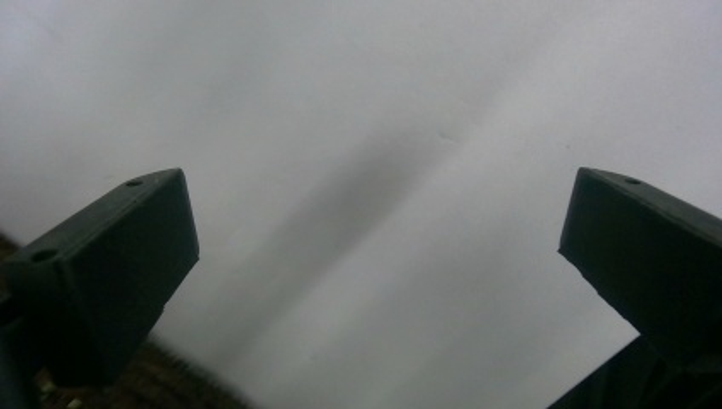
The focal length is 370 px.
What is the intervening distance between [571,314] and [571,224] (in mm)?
119

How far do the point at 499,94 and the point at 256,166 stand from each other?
10.4cm

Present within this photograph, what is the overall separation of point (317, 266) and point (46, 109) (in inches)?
4.94

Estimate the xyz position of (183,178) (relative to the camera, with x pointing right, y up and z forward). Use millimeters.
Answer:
(-38, 6, 79)

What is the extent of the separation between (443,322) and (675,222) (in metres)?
0.13

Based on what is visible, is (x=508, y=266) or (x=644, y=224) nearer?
(x=644, y=224)

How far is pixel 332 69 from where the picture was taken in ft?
0.47

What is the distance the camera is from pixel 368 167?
6.12 inches

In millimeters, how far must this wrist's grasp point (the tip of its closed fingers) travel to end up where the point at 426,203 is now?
58

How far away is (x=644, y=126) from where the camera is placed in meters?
0.15

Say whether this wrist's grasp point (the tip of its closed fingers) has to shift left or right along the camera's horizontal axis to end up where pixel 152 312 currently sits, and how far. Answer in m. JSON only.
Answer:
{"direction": "left", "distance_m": 0.043}

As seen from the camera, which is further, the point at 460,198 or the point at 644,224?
the point at 460,198

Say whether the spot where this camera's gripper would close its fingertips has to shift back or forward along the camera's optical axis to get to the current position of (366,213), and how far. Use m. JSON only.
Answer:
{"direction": "forward", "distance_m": 0.053}

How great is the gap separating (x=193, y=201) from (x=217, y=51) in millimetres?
62

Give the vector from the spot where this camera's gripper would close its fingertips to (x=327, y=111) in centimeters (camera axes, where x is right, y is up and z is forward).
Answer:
(-1.8, 3.3, 4.1)

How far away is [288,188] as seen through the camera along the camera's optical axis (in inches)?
6.17

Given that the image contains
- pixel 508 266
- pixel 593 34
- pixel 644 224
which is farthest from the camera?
pixel 508 266

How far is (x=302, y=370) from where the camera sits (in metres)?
0.18

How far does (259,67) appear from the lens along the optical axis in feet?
0.47

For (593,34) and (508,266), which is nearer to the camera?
(593,34)

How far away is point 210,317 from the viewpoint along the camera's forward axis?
0.567 ft

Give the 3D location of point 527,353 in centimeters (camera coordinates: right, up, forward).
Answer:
(8.3, -7.4, 18.4)

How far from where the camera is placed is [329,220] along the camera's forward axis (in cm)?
16.1

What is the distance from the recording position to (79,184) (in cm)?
15.4

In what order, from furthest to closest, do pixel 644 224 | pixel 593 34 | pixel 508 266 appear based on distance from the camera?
pixel 508 266, pixel 593 34, pixel 644 224

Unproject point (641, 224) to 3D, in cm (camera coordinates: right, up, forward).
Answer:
(5.1, -0.3, 6.6)

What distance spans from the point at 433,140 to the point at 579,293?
0.10 metres
